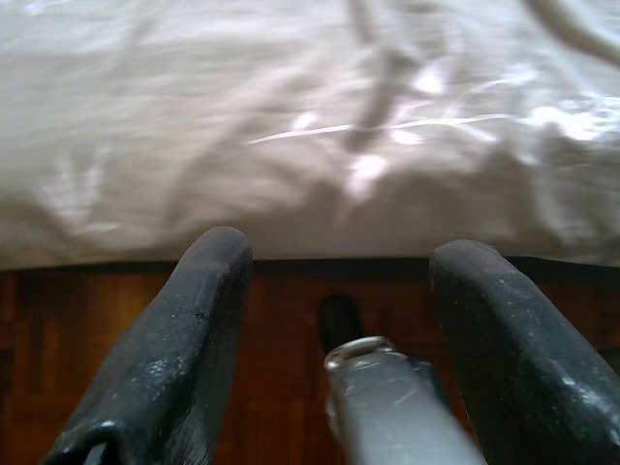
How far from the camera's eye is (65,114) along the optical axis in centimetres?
25.8

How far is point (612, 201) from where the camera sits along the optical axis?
25.9cm

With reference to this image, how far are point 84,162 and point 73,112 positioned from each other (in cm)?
3.4

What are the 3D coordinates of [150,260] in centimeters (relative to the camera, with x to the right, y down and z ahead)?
(-11.5, 2.0, 27.9)

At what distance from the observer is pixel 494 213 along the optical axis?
0.866 feet

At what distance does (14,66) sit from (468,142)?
12.03 inches

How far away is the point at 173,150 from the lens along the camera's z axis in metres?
0.254

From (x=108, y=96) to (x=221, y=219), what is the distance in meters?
0.111

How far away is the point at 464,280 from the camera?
0.274 feet

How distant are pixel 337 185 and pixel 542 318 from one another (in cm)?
19.1

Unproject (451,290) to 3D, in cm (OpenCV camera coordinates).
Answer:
(3.3, 1.4, 9.1)

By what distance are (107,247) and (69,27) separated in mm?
151

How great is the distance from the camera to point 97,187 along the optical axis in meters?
0.261

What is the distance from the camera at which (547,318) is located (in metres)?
0.065

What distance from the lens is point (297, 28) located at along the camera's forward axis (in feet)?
0.826

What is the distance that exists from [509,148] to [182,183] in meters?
0.212

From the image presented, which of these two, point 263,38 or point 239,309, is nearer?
point 239,309

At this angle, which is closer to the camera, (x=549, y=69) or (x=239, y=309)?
(x=239, y=309)

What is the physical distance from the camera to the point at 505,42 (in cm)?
24.9

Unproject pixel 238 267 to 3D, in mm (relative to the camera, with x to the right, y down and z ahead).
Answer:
(-16, 8, 86)
